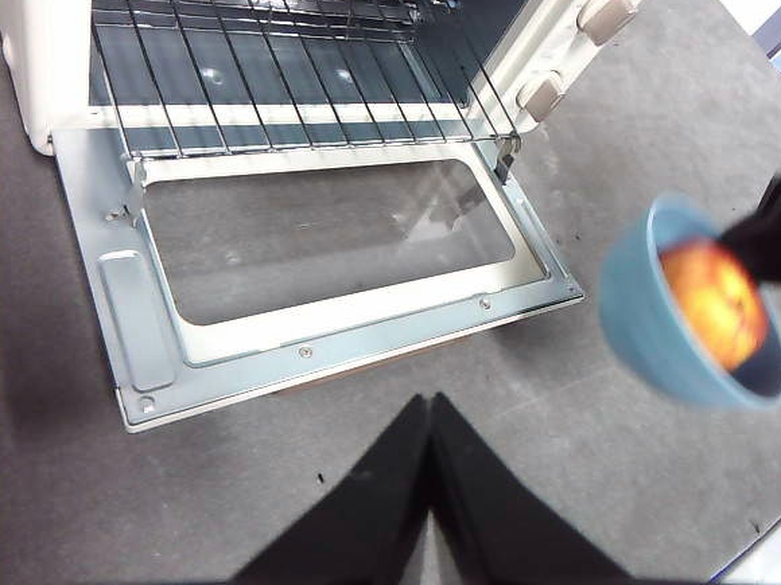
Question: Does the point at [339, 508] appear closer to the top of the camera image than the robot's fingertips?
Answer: no

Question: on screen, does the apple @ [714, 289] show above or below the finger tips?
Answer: above

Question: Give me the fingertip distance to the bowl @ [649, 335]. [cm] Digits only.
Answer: 22.1

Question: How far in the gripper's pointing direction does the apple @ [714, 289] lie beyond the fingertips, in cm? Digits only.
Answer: 20.4

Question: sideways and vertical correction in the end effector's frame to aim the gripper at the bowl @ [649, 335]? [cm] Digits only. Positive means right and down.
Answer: [11.1, 7.4]

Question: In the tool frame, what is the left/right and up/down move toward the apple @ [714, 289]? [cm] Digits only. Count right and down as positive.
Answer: [15.4, 6.0]

